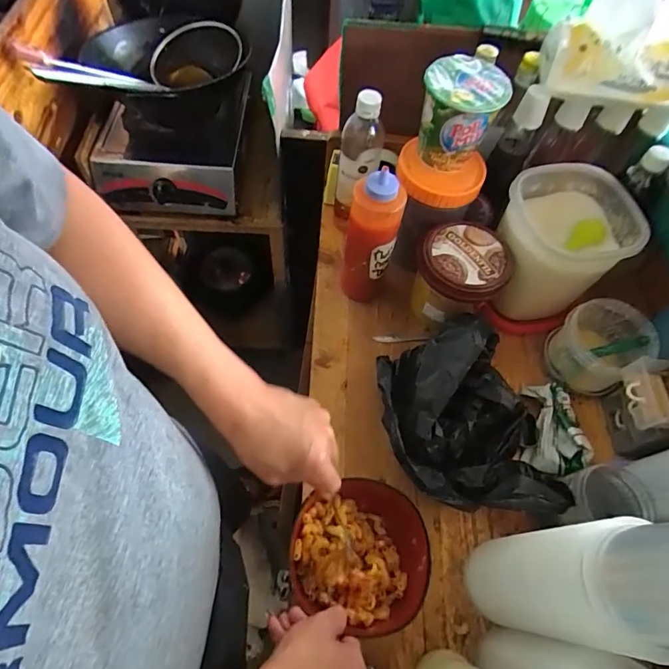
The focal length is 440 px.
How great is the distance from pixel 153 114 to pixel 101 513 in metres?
0.888

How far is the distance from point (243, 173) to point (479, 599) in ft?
2.933

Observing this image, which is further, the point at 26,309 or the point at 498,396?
the point at 498,396

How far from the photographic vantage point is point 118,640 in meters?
0.232

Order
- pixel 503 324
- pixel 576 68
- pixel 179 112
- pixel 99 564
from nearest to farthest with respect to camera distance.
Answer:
pixel 99 564
pixel 576 68
pixel 503 324
pixel 179 112

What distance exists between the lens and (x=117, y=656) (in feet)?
0.764

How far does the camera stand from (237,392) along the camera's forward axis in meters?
0.381

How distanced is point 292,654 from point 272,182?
835 millimetres

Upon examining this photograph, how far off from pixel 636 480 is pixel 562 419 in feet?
0.364

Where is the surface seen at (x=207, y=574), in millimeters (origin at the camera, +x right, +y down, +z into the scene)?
(-100, 190, 346)

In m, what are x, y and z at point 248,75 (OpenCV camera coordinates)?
(-0.197, -0.593, 1.005)

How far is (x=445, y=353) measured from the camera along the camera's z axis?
54.8 centimetres

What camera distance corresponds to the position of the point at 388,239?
581 millimetres

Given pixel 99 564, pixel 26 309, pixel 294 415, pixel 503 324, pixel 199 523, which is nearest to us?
pixel 26 309

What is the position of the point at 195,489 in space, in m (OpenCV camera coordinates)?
(-0.107, 0.118, 0.336)

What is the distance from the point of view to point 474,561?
1.693ft

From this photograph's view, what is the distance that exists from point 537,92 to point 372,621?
652mm

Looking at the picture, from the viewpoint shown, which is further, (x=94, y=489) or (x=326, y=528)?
(x=326, y=528)

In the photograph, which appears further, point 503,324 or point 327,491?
point 503,324

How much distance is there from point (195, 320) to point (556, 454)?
49.9 cm

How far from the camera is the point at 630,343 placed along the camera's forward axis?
2.048ft

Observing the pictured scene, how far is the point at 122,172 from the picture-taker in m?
0.869

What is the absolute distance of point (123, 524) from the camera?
0.777 feet
